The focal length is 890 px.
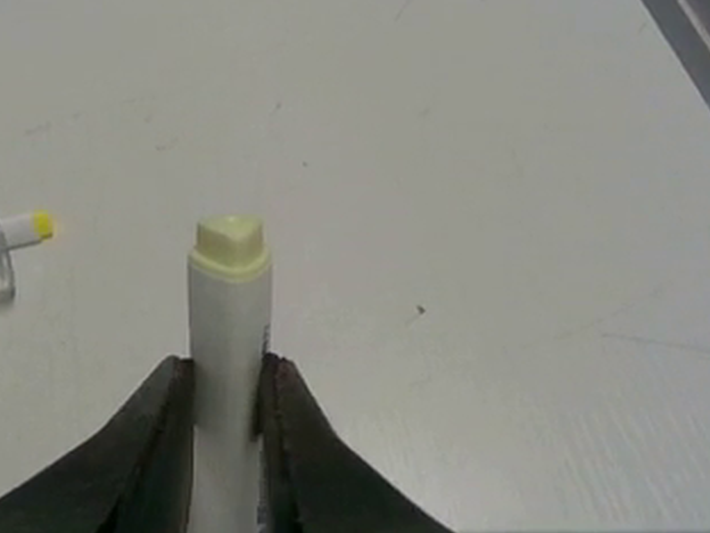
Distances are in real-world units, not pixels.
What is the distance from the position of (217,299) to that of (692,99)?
364mm

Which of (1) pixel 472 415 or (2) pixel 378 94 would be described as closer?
(1) pixel 472 415

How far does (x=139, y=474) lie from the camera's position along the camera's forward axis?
0.305 ft

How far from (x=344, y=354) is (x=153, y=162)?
0.128 metres

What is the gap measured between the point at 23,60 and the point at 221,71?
99 millimetres

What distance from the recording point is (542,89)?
442 millimetres

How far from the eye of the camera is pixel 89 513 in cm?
8.3

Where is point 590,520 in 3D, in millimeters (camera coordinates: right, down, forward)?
(84, 91, 327)

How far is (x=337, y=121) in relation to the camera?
0.421 m

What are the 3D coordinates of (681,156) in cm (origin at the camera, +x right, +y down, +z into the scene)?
(14.9, -5.0, 42.5)

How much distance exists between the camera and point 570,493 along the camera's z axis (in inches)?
13.04

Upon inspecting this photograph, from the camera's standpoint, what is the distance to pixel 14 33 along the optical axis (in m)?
0.440

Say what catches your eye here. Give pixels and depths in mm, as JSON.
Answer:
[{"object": "yellow-tipped marker", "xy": [226, 281], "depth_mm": 141}]

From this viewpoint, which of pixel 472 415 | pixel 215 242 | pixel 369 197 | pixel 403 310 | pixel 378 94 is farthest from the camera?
pixel 378 94

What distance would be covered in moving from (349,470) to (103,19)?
1.319ft

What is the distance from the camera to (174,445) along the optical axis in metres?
0.110

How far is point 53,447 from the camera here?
324 mm

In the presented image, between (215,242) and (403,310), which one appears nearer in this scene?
(215,242)
